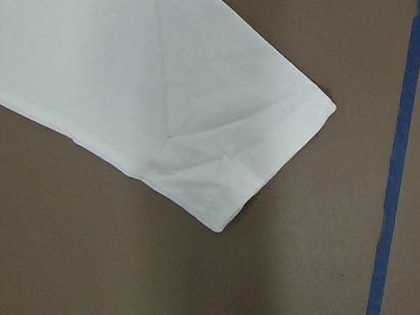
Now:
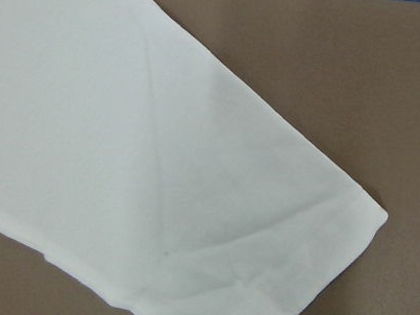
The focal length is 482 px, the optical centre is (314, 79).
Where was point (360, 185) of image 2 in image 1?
[316, 85]
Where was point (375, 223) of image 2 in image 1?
[327, 112]
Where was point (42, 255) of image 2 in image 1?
[71, 139]
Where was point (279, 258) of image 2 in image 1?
[256, 138]
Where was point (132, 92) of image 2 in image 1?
[143, 13]
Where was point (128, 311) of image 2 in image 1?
[140, 179]
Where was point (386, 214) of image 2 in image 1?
[334, 106]
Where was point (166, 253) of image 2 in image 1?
[170, 136]
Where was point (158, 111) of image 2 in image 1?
[163, 28]
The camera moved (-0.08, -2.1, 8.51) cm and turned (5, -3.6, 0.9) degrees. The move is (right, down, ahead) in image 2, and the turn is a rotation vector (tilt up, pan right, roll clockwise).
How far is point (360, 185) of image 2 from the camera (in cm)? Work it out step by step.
Same point in image 1: (316, 85)
Lens distortion: small
Without the rotation = (316, 85) rotated by (-5, 3.6, -0.9) degrees = (347, 127)
Parallax in y = 127 - 185 = -58 px
Pixels from centre = 127 - 79 = 48 px
Depth = (focal length · move down - pixels from centre · move ahead) / parallax = (482 · (-2.1) - 48 · 8.51) / (-58) = (-1012.2 - 408.48) / (-58) = -1420.68 / (-58) = 24.5 cm
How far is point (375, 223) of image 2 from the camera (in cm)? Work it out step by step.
Same point in image 1: (327, 112)
Lens distortion: small
Without the rotation = (327, 112) rotated by (-5, 3.6, -0.9) degrees = (359, 154)
Parallax in y = 154 - 223 = -69 px
Pixels from centre = 154 - 79 = 75 px
Depth = (focal length · move down - pixels from centre · move ahead) / parallax = (482 · (-2.1) - 75 · 8.51) / (-69) = (-1012.2 - 638.25) / (-69) = -1650.45 / (-69) = 23.9 cm
